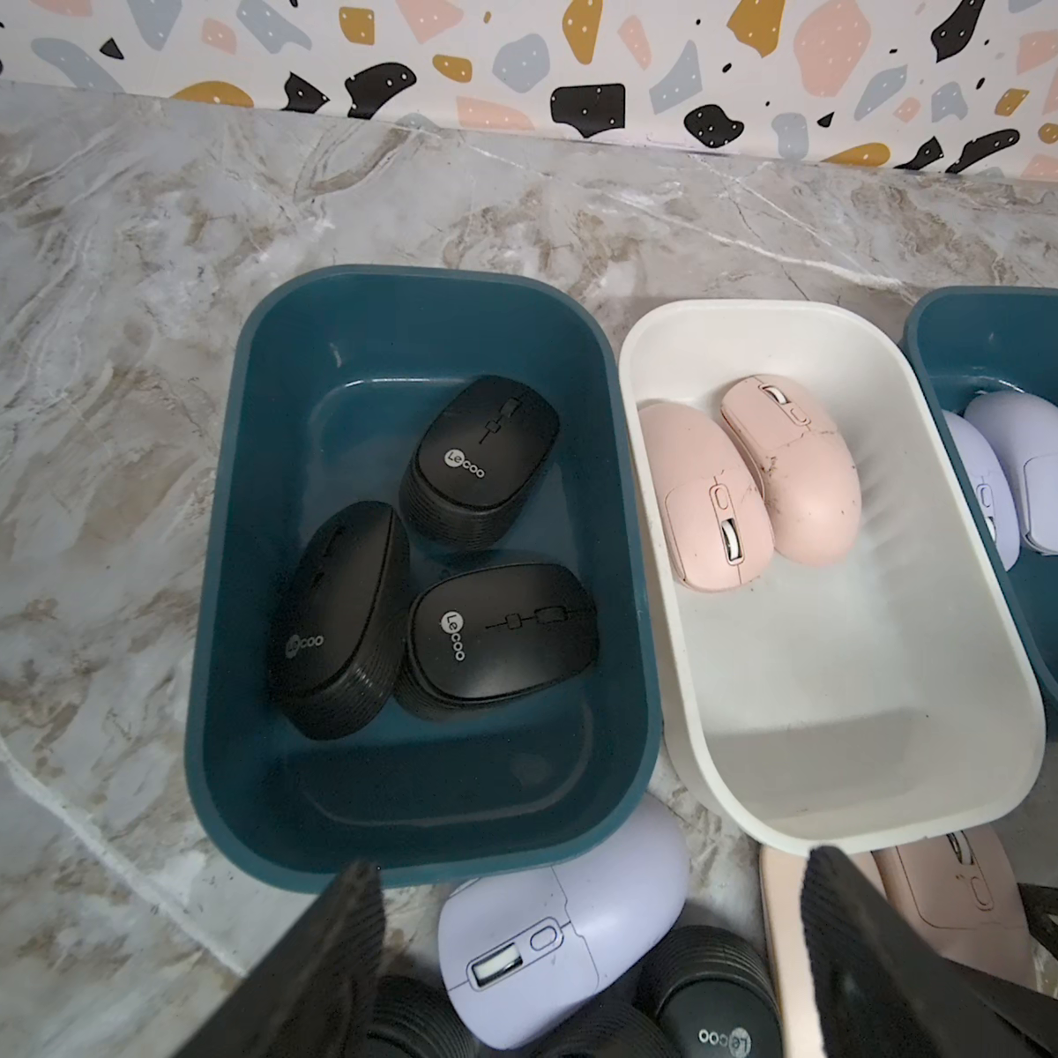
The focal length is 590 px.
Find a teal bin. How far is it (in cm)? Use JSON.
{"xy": [501, 791], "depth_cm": 26.0}
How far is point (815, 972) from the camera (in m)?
0.091
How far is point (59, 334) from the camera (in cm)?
30.5
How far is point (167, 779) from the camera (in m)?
0.246
